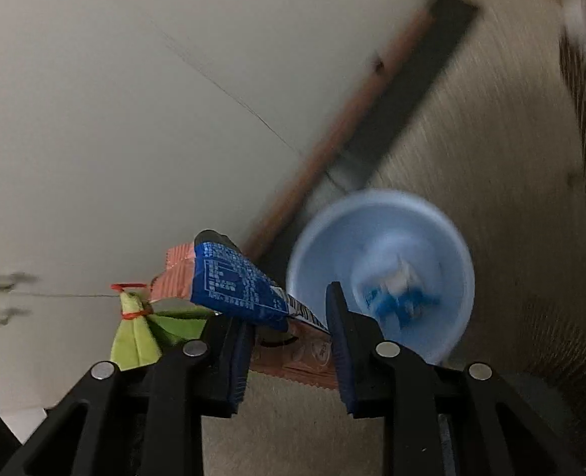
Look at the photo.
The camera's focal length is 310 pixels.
straight-line distance point (x=513, y=240) to point (x=341, y=224) (meters) = 0.39
measured depth of point (x=513, y=240) (meters) = 0.52
farther object (point (x=341, y=224) | point (x=150, y=152)) = point (x=341, y=224)
point (x=125, y=106) camera range (meters) = 0.28
distance from camera to point (x=99, y=303) (meters) = 0.45
